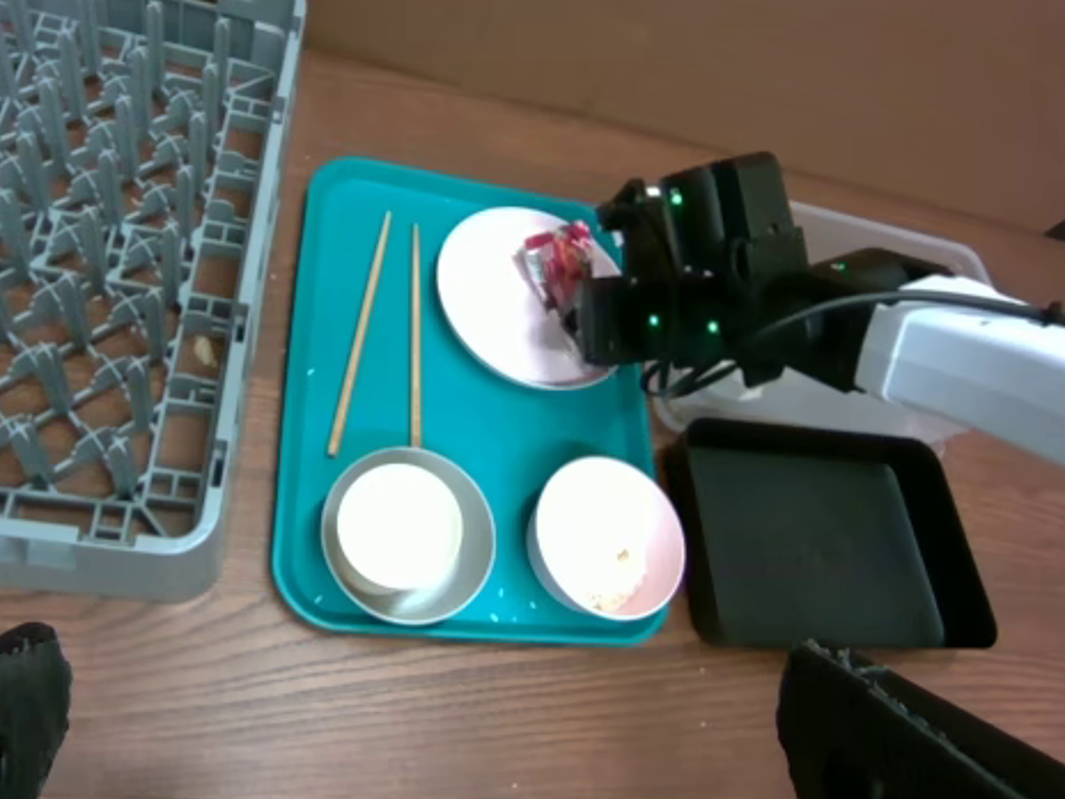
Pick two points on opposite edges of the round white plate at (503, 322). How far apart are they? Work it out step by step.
Physical size: about 16.9 cm
Opposite edges: (486, 212), (543, 387)
Size in the image = sqrt((543 - 486)^2 + (387 - 212)^2) = 184 px
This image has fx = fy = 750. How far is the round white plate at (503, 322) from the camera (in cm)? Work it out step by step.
Depth = focal length * physical size / size in the image = 750 * 16.9 / 184 = 68.9 cm
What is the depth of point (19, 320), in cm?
51.7
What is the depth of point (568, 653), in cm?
54.7
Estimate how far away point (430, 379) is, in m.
0.609
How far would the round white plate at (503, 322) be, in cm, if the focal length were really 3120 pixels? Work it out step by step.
Depth = focal length * physical size / size in the image = 3120 * 16.9 / 184 = 286.6 cm
